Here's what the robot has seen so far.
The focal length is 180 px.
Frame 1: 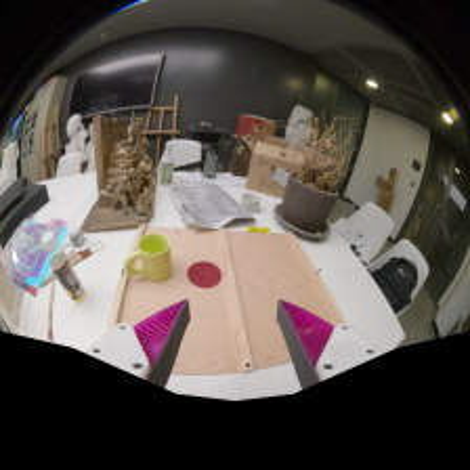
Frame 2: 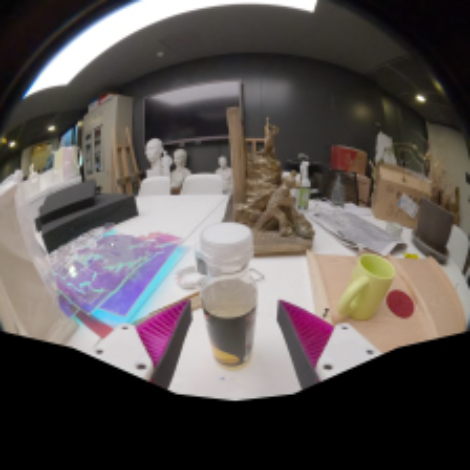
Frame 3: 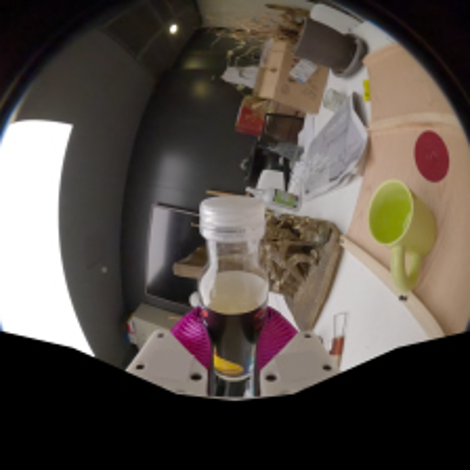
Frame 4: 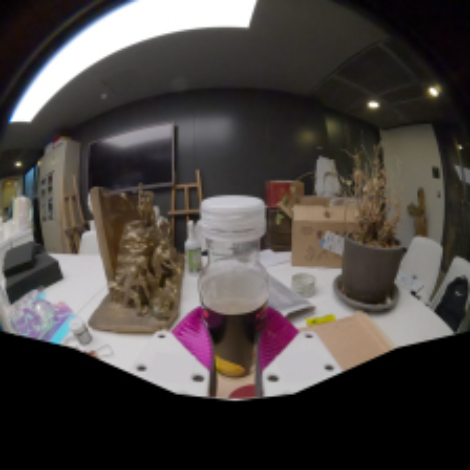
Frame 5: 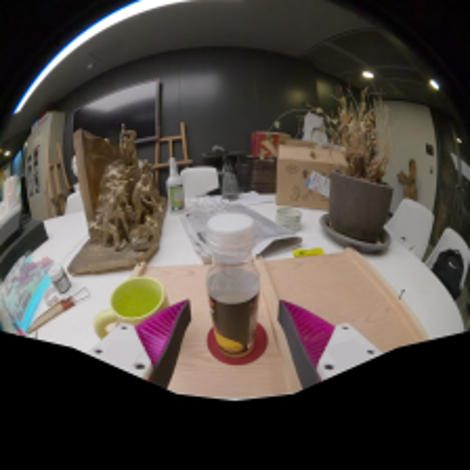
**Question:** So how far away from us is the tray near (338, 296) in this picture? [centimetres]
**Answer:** 30.4

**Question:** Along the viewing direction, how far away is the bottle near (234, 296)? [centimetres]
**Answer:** 15.4

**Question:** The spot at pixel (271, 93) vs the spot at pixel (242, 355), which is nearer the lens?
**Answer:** spot at pixel (242, 355)

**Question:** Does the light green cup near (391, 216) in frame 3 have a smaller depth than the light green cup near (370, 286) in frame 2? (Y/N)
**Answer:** Y

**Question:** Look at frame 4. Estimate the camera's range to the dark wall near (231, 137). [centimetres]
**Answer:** 223.1

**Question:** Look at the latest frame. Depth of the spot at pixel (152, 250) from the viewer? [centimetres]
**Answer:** 43.1

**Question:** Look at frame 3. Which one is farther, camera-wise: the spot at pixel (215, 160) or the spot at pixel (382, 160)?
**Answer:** spot at pixel (215, 160)

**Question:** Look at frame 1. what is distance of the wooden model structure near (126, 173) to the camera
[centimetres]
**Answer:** 51.6

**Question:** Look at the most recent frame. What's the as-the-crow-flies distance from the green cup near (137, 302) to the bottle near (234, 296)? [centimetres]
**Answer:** 16.9

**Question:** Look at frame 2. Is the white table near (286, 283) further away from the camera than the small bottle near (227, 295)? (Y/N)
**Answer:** Y

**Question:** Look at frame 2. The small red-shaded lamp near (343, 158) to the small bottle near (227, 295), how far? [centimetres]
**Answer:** 221.4

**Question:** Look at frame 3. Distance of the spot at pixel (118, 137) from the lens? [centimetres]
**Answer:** 181.5

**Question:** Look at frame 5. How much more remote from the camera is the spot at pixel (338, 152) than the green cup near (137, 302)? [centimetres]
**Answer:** 47.7

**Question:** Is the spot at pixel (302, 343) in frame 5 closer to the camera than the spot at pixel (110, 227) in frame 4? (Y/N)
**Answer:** Y

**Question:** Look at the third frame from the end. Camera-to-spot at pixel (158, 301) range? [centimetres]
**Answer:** 281.6

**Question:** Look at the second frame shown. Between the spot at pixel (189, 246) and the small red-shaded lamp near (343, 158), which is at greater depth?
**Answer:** small red-shaded lamp near (343, 158)

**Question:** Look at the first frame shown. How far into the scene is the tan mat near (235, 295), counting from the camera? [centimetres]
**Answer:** 41.5

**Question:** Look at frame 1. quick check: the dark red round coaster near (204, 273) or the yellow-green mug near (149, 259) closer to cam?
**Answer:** yellow-green mug

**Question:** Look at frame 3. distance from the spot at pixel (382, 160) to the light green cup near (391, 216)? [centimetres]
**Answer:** 16.1

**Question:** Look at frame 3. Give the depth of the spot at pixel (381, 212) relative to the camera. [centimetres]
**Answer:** 17.9

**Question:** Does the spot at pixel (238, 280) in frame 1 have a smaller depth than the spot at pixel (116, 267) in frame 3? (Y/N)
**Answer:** Y

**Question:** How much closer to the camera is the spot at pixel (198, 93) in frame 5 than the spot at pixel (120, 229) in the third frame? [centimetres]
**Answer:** 72.9

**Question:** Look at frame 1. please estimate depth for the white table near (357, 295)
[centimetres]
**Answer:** 48.9

